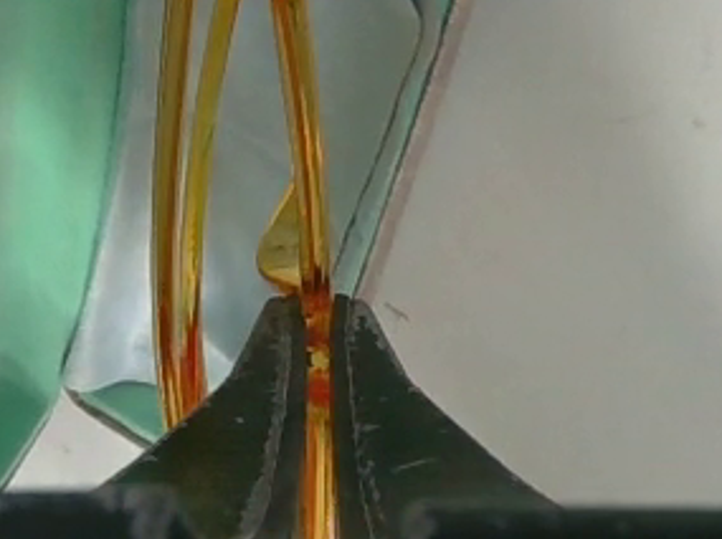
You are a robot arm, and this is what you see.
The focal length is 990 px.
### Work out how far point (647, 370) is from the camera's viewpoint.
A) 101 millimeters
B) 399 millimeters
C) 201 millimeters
C)

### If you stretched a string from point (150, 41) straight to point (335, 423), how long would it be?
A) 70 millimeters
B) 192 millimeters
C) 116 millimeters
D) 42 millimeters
C)

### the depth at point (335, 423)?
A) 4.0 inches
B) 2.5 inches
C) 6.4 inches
A)

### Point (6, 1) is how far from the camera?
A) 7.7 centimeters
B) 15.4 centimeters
B)

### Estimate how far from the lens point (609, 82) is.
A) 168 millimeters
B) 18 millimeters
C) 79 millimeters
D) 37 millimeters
A)

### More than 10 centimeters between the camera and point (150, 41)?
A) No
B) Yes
B)

